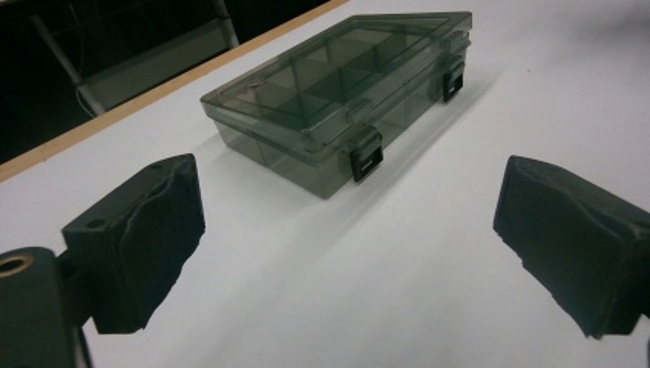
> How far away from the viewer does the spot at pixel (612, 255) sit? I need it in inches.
2.4 in
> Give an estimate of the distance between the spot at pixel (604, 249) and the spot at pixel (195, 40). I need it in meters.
1.956 m
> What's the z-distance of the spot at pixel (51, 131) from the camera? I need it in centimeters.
171.6 cm
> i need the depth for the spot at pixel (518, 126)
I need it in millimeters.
245 mm
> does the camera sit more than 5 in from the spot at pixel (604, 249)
Nope
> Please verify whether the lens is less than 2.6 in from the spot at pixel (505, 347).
Nope
